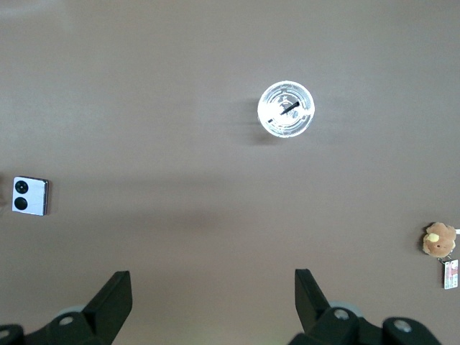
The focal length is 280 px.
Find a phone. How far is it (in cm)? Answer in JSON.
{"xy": [31, 196], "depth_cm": 65.1}
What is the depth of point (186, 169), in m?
0.647
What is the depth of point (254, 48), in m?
0.606
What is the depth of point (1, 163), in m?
0.664
